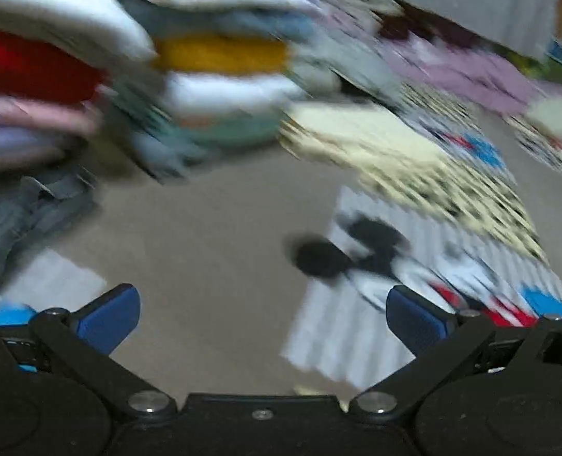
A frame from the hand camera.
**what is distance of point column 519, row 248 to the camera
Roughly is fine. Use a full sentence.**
Along the camera's viewing axis, point column 519, row 248 is 18 in out.

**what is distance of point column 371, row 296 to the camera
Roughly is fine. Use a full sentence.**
Along the camera's viewing axis, point column 371, row 296 is 13 in out.

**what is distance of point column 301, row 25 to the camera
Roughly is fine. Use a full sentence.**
Along the camera's viewing axis, point column 301, row 25 is 15 in out.

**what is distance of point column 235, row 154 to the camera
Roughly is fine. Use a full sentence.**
Along the camera's viewing axis, point column 235, row 154 is 19 in out.

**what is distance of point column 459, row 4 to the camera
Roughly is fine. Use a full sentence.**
Along the camera's viewing axis, point column 459, row 4 is 53 in out.

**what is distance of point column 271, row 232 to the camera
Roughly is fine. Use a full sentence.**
Along the camera's viewing axis, point column 271, row 232 is 15 in out.

